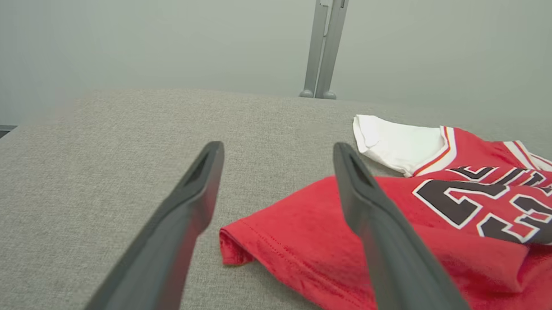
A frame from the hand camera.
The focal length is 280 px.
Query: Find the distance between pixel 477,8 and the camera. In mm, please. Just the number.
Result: 660
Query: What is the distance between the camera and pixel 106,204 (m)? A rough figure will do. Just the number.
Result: 0.24
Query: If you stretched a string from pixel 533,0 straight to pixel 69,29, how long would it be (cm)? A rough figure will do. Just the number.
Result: 119
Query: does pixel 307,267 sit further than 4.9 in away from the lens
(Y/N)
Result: Y
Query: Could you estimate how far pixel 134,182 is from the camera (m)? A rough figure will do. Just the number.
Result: 0.26
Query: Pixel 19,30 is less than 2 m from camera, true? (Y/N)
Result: Y
